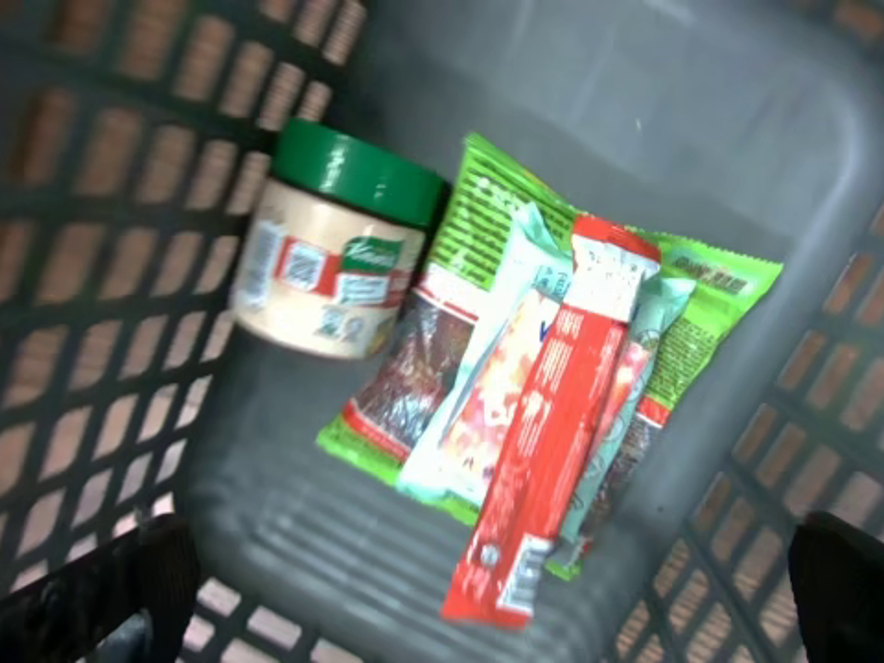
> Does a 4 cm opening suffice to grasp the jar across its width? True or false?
false
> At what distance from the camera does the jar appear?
approx. 21.6 cm
